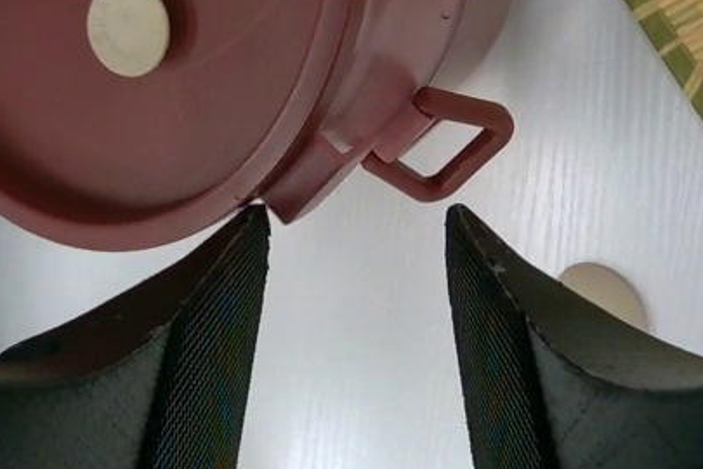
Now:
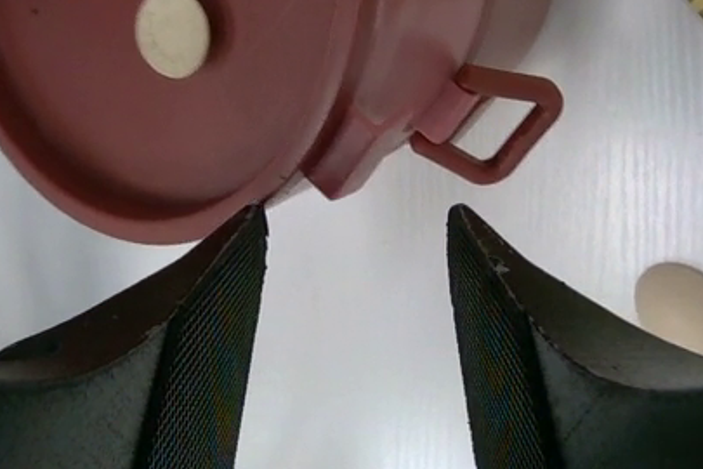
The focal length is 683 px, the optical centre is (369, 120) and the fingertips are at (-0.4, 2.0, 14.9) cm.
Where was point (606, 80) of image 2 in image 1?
[544, 79]
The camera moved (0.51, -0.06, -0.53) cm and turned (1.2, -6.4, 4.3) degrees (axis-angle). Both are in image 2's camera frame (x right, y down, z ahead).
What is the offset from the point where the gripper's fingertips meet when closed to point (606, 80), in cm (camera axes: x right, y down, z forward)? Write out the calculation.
Match in image 1: (544, 79)
Lens distortion: small
Without the rotation = (544, 79) rotated by (-1.2, 6.4, -4.3) degrees = (624, 76)
Shift in x = 624 - 606 = 18 px
Pixels from centre = 624 - 369 = 255 px
Depth = (focal length × move right - pixels from centre × move ahead) / shift = (683 × 0.51 - 255 × (-0.53)) / 18 = (348.33 - (-135.15)) / 18 = 483.48 / 18 = 26.9 cm
Right of the camera = (x - centre x) × depth / focal length = (606 - 369) × 26.9 / 683 = 9.3 cm
Down from the camera = (y - centre y) × depth / focal length = (80 - 120) × 26.9 / 683 = -1.6 cm
From the fingertips = (right, down, depth) - fingertips = (9.3, -1.6, 26.9) - (-0.4, 2.0, 14.9) = (9.7, -3.6, 12.0) cm
Between the fingers? no
